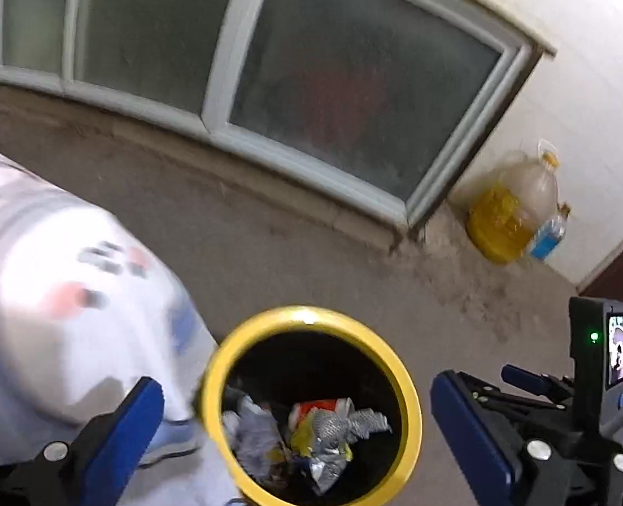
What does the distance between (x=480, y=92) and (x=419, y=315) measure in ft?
1.968

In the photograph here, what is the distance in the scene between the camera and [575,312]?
0.591ft

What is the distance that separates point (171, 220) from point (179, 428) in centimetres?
76.3

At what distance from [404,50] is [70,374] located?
809 mm

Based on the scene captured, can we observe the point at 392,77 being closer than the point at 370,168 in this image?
Yes

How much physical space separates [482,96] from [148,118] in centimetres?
88.0

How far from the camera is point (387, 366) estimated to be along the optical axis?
1.446ft

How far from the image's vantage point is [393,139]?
814 mm

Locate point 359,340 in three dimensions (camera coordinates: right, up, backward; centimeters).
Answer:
(6.5, -11.7, -45.5)

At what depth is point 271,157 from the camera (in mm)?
888

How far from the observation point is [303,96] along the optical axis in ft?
2.633

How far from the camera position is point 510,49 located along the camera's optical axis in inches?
22.30

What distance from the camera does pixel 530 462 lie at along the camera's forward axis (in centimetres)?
5.8

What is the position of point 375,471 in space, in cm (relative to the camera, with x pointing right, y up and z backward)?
(8.7, -28.1, -38.2)

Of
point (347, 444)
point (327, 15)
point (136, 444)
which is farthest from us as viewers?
point (327, 15)

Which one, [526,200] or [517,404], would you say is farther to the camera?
[526,200]

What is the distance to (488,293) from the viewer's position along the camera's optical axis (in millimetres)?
1105

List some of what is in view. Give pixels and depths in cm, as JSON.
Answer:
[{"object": "yellow-rimmed black trash bin", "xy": [218, 379], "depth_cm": 34.5}]
